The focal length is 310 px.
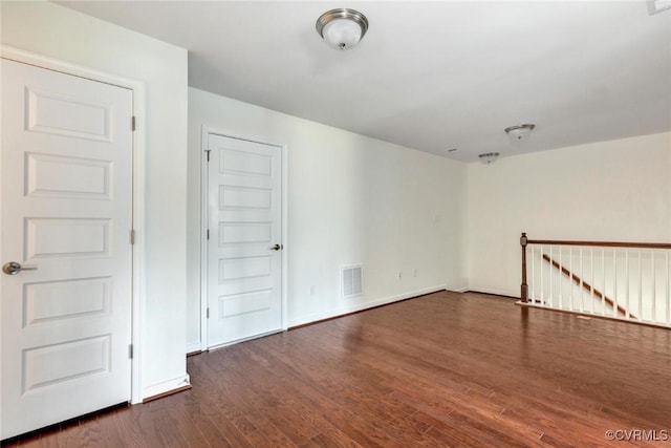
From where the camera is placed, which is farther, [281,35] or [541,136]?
[541,136]

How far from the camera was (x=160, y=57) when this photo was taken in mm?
2201

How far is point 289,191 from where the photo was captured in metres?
3.63

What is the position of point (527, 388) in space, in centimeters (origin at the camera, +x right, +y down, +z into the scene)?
(143, 122, 226)

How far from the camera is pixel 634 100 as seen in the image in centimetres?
312

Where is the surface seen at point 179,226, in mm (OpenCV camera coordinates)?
(-1156, 16, 2268)

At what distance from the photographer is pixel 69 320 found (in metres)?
1.87

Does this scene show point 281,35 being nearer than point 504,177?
Yes

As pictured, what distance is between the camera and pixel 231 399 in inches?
84.4

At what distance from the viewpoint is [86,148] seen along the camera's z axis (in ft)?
6.33

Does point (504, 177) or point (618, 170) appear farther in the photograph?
point (504, 177)

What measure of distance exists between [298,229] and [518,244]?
4.28 m

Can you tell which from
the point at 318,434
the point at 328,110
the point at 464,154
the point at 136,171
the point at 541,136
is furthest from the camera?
the point at 464,154

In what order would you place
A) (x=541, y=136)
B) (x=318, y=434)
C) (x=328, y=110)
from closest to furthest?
(x=318, y=434), (x=328, y=110), (x=541, y=136)

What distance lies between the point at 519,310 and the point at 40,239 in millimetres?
5302

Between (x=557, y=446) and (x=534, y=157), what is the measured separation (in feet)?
16.4

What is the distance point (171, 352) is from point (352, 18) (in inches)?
101

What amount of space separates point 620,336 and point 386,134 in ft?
11.9

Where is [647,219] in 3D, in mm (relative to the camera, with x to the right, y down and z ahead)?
(4469, -60, 4375)

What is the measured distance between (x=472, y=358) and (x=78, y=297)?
3.09 m

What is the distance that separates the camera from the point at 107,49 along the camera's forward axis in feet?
6.58

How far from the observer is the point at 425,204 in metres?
5.45

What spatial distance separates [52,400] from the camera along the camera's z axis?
182 cm
